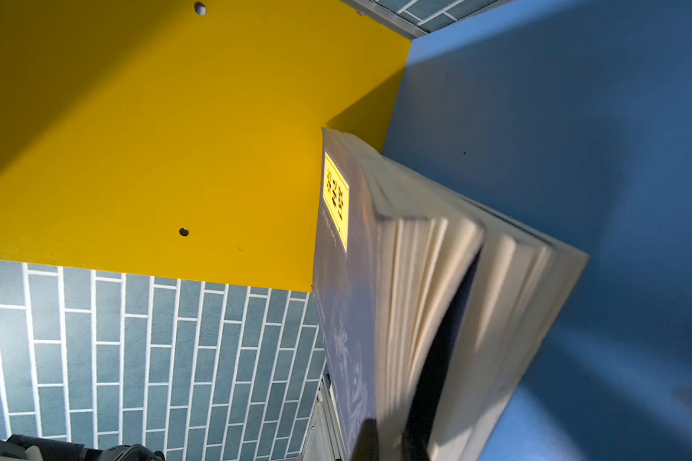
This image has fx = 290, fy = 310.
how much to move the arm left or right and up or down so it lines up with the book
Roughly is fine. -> Right by 2 centimetres, up by 5 centimetres.
